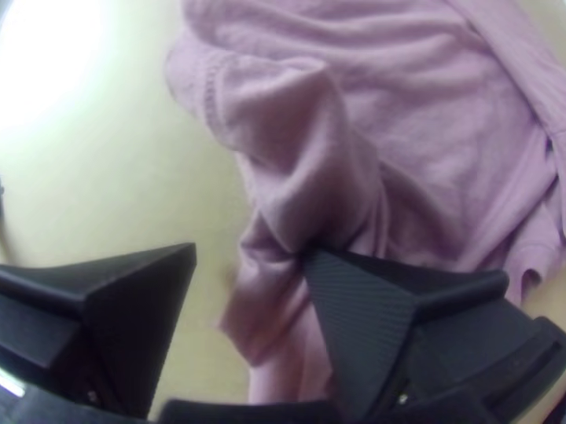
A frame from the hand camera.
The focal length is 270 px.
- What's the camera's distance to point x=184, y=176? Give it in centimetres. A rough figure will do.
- About 12 cm
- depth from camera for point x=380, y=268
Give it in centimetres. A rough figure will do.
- About 7 cm
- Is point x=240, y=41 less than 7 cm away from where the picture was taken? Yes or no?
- No
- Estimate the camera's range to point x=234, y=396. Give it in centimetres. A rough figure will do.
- About 12 cm
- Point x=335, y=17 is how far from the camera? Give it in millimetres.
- About 120 mm
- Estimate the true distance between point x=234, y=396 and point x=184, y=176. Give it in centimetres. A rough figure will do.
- About 12 cm
